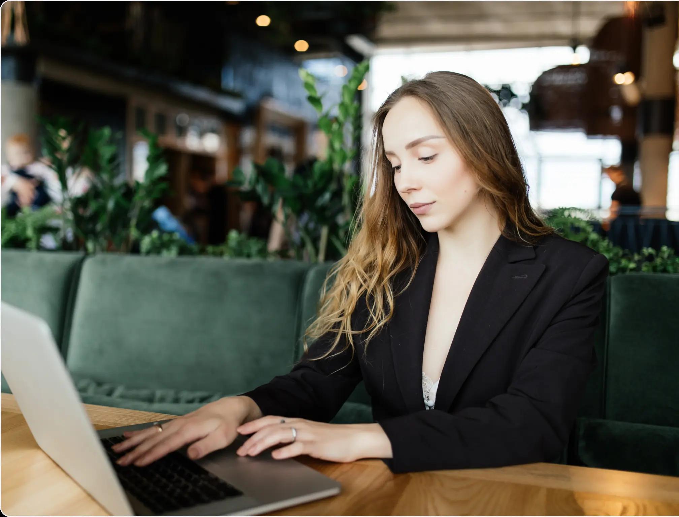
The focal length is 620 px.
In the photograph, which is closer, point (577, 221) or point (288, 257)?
point (577, 221)

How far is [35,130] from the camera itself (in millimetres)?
6523

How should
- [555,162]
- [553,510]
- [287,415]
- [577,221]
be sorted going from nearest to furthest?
[553,510]
[287,415]
[577,221]
[555,162]

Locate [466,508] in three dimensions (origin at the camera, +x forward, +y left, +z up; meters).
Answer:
(0.74, -0.15, -0.30)

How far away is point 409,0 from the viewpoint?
920cm

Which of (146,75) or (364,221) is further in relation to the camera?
(146,75)

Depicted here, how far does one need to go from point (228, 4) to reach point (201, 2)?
2.66m

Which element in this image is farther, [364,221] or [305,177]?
[305,177]

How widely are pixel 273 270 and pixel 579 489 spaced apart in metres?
1.44

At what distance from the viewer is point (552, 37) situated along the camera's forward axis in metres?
11.5

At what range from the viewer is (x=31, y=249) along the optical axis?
8.61 ft

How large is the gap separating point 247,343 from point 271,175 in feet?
2.03

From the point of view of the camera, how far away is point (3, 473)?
0.86 m

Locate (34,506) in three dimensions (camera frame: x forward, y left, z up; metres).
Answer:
(0.76, 0.37, -0.30)

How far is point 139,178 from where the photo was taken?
26.7ft

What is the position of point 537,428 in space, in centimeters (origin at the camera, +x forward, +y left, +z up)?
(95, -31, -26)

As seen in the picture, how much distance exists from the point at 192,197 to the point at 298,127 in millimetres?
3766

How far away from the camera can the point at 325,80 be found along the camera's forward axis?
10297mm

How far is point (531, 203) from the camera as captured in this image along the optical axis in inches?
55.4

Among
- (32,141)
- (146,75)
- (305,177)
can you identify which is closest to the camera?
(305,177)

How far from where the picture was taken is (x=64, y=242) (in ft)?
9.09

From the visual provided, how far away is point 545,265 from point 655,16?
5.16 m

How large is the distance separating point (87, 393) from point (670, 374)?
1.78m
